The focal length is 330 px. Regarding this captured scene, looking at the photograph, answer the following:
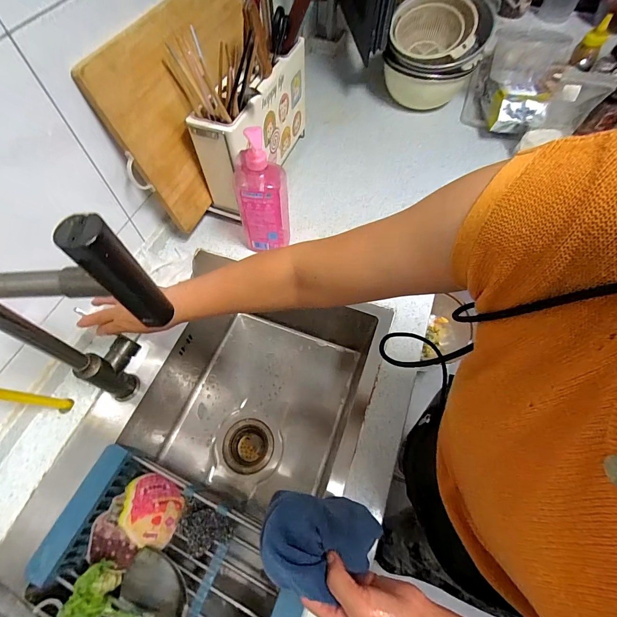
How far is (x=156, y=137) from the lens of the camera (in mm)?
571

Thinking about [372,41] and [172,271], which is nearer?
[172,271]

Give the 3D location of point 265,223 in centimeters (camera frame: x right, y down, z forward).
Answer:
(-8.5, -16.6, 63.5)

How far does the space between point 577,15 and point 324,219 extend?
1.004 m

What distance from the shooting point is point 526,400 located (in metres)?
0.242

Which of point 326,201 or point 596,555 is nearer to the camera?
point 596,555

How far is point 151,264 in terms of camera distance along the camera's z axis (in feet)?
2.210

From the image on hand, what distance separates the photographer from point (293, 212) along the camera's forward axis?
765 mm

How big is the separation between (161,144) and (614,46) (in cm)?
120.4

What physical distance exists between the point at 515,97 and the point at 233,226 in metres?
0.772

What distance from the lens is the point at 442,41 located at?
2.948ft

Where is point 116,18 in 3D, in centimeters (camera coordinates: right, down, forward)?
(-60.5, -91.1, 99.4)

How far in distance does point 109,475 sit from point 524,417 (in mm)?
595

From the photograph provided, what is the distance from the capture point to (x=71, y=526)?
1.602ft

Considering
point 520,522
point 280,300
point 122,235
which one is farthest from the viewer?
point 122,235

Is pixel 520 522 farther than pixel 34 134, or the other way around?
pixel 34 134

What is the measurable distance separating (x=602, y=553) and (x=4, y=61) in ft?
2.362

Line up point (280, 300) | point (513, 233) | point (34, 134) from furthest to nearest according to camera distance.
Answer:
point (34, 134) > point (280, 300) > point (513, 233)

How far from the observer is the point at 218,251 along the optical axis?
0.723 metres

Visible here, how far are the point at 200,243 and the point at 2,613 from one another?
2.170 ft

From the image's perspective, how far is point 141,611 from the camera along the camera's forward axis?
0.486 metres

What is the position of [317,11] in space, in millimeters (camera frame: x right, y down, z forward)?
(26, -986, 1080)

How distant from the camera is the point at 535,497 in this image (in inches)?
9.63
